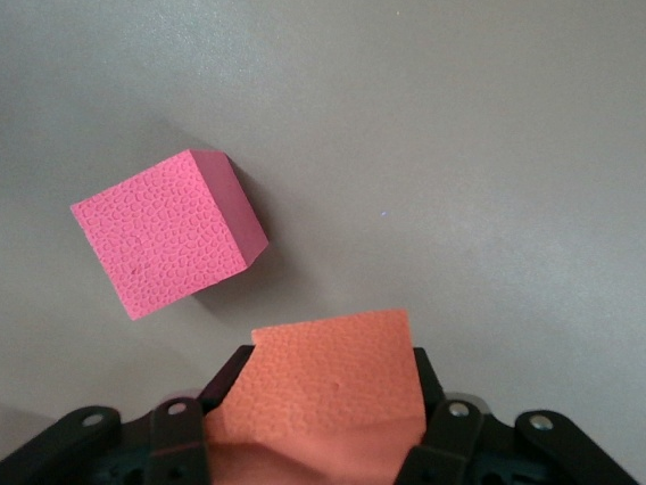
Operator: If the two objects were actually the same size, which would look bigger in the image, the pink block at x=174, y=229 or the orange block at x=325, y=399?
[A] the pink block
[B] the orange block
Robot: [B]
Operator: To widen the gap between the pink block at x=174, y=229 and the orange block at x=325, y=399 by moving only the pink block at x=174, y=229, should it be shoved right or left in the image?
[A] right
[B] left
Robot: [B]
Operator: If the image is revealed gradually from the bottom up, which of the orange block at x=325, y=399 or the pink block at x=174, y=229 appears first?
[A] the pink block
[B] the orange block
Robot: [B]
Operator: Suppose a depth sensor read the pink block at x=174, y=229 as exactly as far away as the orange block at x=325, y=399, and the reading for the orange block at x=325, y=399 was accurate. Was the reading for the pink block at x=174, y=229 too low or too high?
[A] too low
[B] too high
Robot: [A]
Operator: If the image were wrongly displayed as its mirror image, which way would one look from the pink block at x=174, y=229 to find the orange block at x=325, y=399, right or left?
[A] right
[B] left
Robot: [B]
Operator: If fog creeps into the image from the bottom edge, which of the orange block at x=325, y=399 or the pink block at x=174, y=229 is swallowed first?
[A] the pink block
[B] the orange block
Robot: [B]
